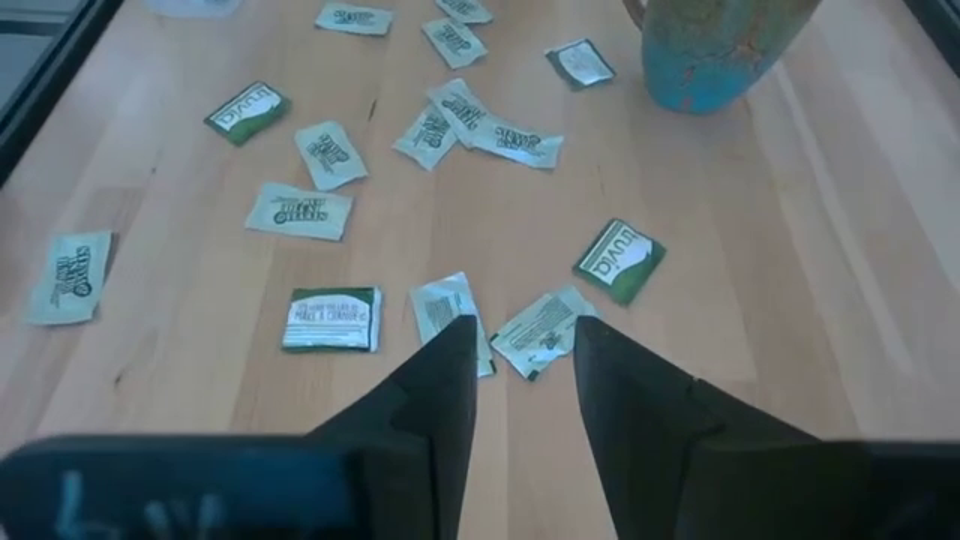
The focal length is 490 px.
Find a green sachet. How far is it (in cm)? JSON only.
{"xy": [65, 297], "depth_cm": 27.6}
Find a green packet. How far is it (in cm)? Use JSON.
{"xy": [335, 314], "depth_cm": 27.7}
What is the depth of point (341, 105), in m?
0.362
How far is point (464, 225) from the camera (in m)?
0.313
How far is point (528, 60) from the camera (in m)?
0.396
